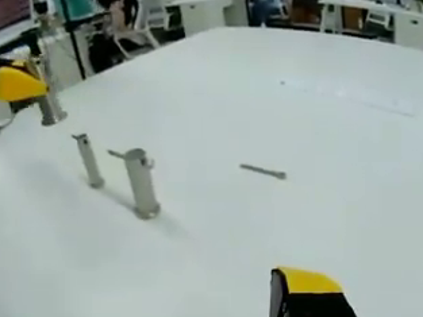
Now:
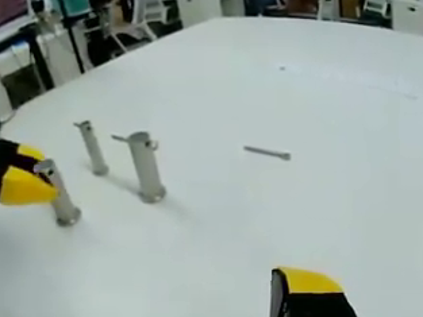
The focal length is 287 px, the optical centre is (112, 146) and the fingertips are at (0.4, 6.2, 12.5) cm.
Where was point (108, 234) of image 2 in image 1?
[104, 245]
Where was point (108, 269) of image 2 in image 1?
[102, 281]
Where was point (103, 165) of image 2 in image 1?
[99, 178]
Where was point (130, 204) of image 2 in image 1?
[125, 218]
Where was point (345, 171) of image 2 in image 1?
[341, 191]
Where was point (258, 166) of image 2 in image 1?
[254, 184]
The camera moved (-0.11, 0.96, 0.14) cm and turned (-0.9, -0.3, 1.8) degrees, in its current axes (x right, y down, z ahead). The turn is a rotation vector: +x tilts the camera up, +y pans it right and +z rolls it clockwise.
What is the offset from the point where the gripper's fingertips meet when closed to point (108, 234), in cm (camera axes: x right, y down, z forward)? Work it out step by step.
Same point in image 1: (104, 245)
Lens distortion: small
Without the rotation = (104, 245) rotated by (0.9, 0.3, -1.8) degrees = (109, 240)
Disparity in y = 240 − 234 = 6 px, too small to triangulate
Depth by eye ≈ 24.1 cm
Right of the camera ≈ -0.3 cm
Down from the camera ≈ 7.6 cm
Offset = (right, down, depth) − fingertips = (-0.3, 7.6, 24.1) − (0.4, 6.2, 12.5) = (-0.7, 1.4, 11.6) cm
Between the fingers? no
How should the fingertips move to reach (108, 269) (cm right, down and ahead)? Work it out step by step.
Same point in image 1: (102, 281)
Lens distortion: too large to triangulate
Depth by eye ≈ 20.8 cm
Right of the camera ≈ -0.3 cm
Down from the camera ≈ 9.5 cm
Offset = (right, down, depth) − fingertips = (-0.3, 9.5, 20.8) − (0.4, 6.2, 12.5) = (-0.7, 3.3, 8.3) cm
Between the fingers? no
